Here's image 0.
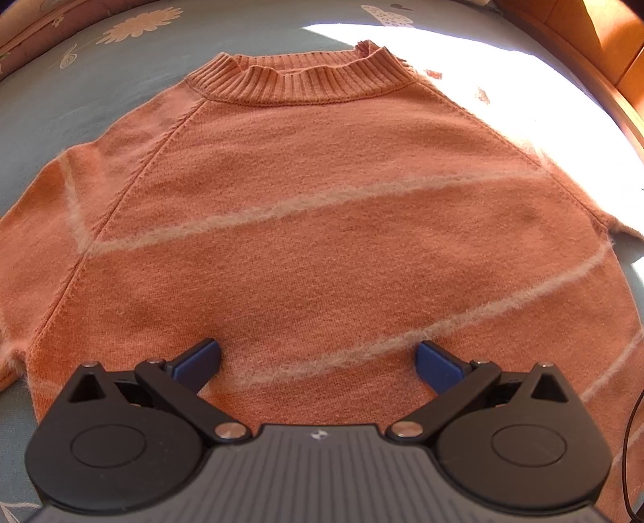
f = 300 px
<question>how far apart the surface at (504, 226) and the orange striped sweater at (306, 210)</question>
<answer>~13.5 cm</answer>
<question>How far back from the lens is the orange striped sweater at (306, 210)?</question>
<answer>~16.7 cm</answer>
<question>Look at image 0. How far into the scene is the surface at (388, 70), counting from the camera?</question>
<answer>~21.7 cm</answer>
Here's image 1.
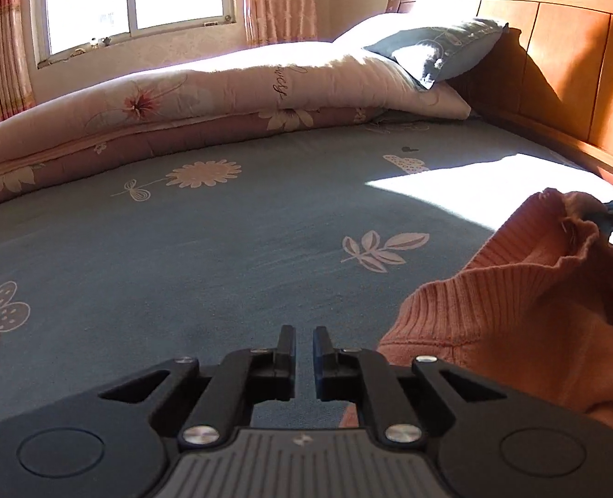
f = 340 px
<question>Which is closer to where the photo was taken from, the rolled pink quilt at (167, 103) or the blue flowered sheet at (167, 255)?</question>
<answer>The blue flowered sheet</answer>
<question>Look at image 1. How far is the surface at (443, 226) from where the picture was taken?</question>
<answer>~45.0 cm</answer>
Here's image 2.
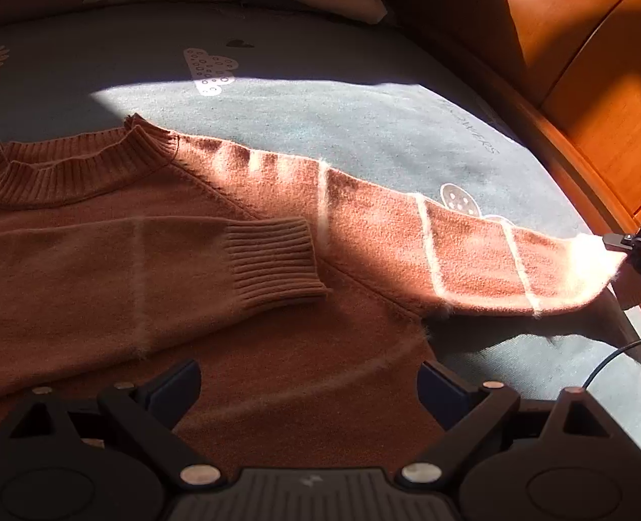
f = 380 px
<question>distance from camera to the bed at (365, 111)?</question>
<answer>~45.7 cm</answer>
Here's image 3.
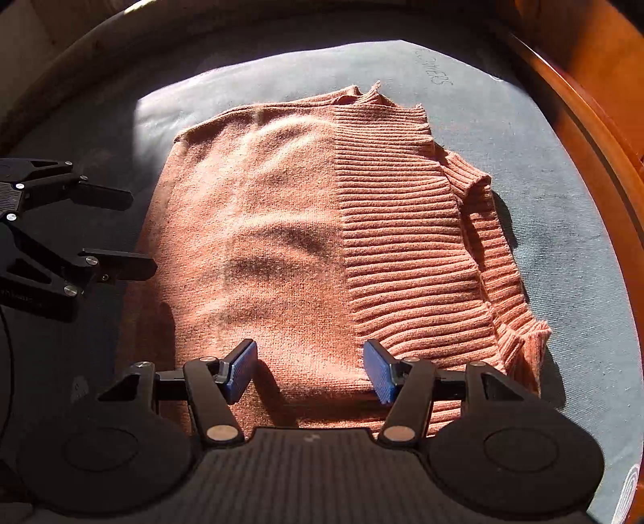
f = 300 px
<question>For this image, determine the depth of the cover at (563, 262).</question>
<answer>~17.7 cm</answer>
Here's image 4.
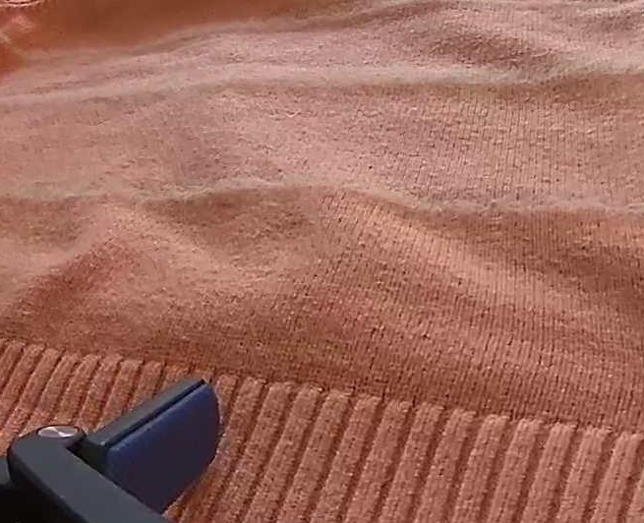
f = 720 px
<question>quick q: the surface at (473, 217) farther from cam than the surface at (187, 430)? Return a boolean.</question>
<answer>True</answer>
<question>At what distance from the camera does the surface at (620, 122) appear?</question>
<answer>~23.8 cm</answer>
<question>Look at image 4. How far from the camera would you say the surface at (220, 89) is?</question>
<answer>~31.6 cm</answer>
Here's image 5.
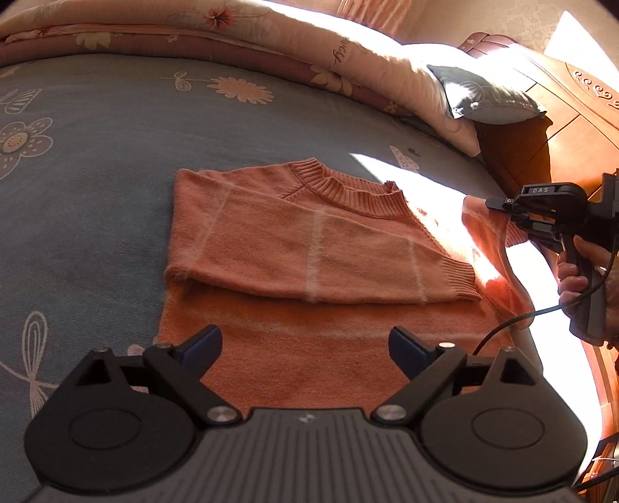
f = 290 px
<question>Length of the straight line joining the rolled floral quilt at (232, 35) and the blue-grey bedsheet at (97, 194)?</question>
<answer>~58.8 cm</answer>
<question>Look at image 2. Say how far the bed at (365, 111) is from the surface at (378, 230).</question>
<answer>~21.1 cm</answer>
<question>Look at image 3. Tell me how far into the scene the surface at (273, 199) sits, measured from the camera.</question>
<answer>~22.4 cm</answer>
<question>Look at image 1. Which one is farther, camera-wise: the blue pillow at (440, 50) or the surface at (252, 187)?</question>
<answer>The blue pillow at (440, 50)</answer>
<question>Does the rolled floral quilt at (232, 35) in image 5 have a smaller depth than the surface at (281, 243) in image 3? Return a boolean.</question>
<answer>False</answer>
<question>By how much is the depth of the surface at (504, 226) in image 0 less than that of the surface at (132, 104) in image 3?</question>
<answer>25.0 cm</answer>
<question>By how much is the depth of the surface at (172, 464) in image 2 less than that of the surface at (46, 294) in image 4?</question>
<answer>14.9 cm</answer>
